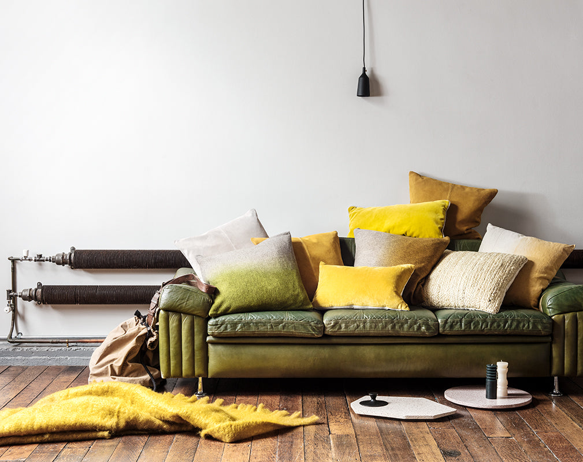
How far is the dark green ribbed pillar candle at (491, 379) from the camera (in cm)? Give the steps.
Edge pixels: (491, 364), (491, 399)
Real size ≈ 18.4 cm
Apparent size = 399 - 364 = 35 px
Focal length ≈ 580 px
Distance = focal length * real size / apparent size = 580 * 18.4 / 35 = 304.9 cm
